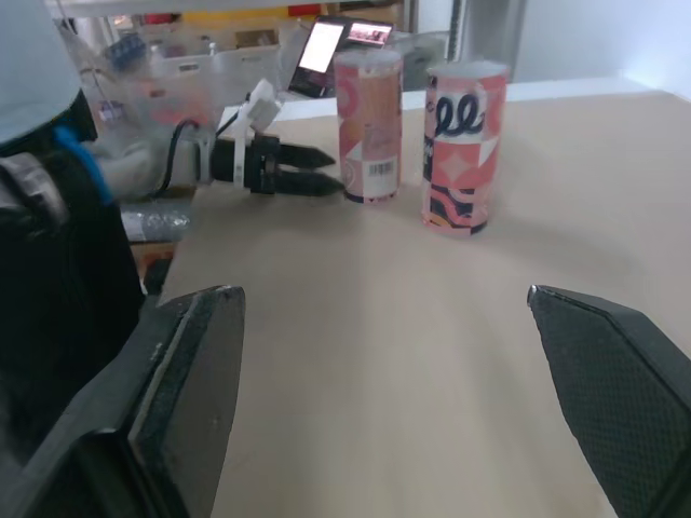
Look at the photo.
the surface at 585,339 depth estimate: 79 millimeters.
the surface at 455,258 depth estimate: 362 millimeters.
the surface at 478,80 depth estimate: 316 millimeters.
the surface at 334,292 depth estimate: 334 millimeters.
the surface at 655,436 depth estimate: 62 millimeters.
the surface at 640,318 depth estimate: 74 millimeters.
